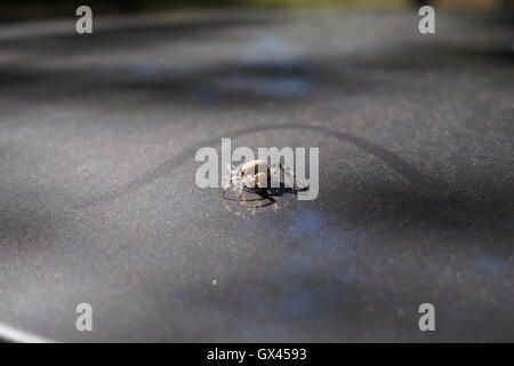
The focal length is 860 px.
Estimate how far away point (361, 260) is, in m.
0.174
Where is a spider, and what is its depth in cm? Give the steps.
Position in the image: (256, 177)
Edges: (225, 184), (295, 174)
Size in the image = sqrt((295 - 225)^2 + (184 - 174)^2) = 71 px
Physical size: about 1.7 cm
Depth = focal length * physical size / size in the image = 860 * 1.7 / 71 = 20.6 cm
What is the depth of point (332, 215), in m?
0.192
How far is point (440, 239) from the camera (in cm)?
18.0
